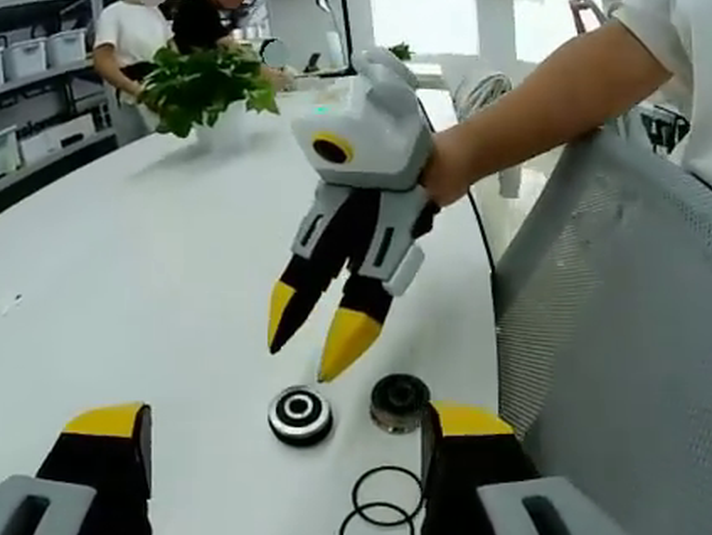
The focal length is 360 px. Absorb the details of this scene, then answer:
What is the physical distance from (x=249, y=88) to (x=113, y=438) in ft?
2.811

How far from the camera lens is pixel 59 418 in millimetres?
209

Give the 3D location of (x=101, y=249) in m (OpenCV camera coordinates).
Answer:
(-0.387, -0.023, 0.446)

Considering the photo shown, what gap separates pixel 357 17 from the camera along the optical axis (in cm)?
430.2

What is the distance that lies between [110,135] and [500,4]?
5.237 metres

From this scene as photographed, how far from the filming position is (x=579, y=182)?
11.09 inches

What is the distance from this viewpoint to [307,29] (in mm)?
4374

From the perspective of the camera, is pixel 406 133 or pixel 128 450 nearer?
pixel 128 450

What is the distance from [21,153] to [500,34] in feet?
18.711

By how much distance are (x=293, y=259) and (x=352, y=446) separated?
138 millimetres

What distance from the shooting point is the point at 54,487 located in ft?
0.146

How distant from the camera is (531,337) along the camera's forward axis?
283 millimetres

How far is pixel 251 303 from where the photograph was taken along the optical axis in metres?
0.346

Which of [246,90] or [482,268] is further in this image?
[246,90]

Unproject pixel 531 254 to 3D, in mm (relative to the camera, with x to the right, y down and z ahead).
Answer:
(179, -10, 332)

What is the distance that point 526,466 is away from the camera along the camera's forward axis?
2.83 inches

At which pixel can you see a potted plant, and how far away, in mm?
[199,86], 709 mm

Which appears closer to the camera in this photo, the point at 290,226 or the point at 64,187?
the point at 290,226
